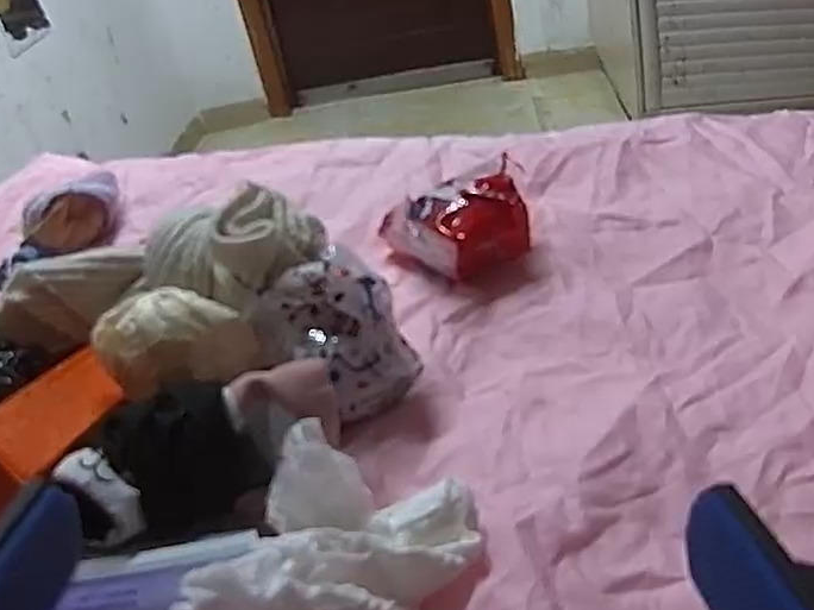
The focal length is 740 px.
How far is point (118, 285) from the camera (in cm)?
26.5
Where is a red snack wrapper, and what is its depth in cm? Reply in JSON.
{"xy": [463, 226], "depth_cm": 27.8}
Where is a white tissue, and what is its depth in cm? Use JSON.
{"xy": [324, 596], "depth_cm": 13.8}
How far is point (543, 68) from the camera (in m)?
2.410
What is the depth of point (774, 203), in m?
0.273
